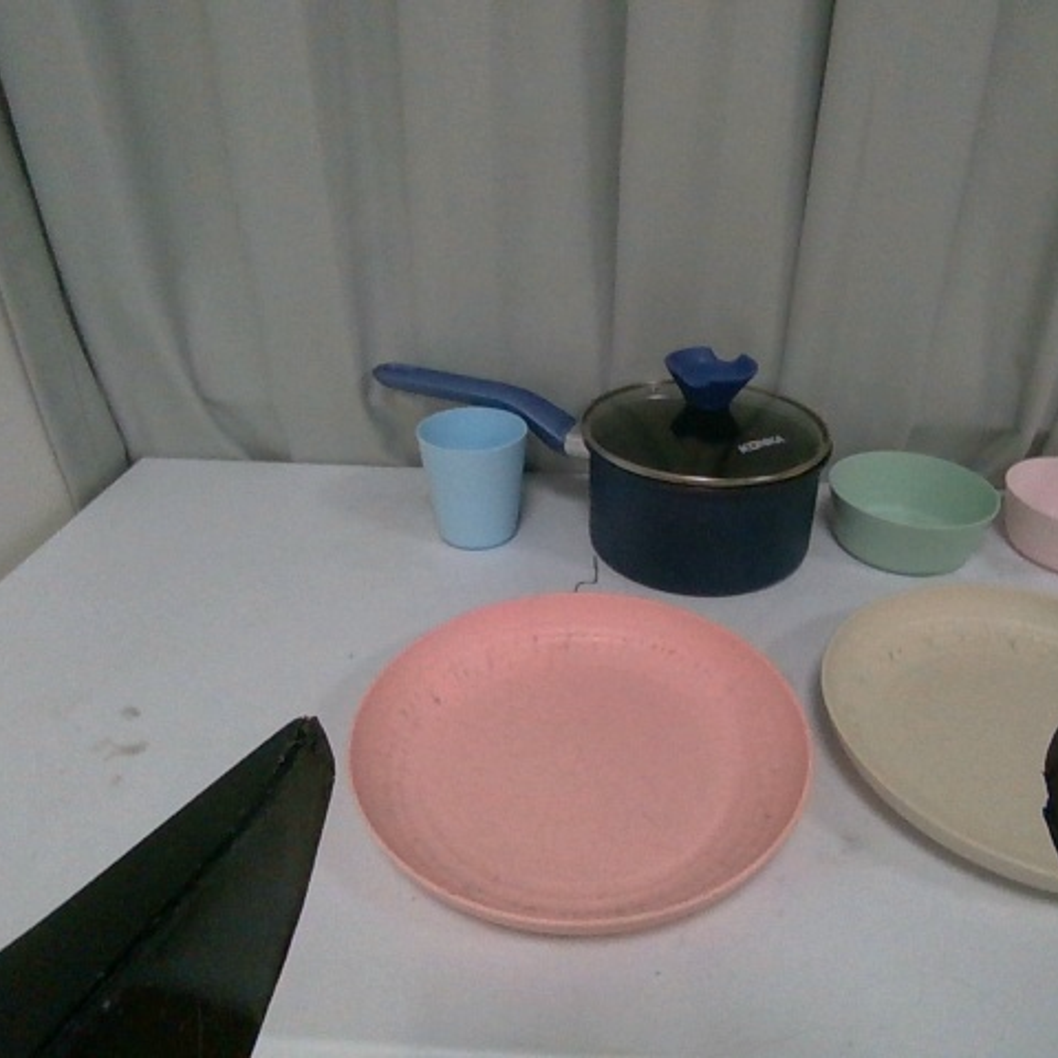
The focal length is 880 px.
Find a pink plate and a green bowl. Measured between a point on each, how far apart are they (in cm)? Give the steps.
Pink plate: at (578, 761), depth ≈ 45.4 cm
Green bowl: at (940, 508), depth ≈ 67.2 cm
Offset across the image ≈ 30.7 cm
Depth offset = 67.2 − 45.4 = 21.8 cm
Straight-line distance = √(offset across the image² + depth offset²) = √(30.7² + 21.8²) = 37.7 cm
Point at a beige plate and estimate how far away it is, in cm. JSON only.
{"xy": [951, 684], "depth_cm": 50.5}
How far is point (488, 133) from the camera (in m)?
0.57
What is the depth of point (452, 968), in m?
0.36
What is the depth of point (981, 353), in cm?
66.1
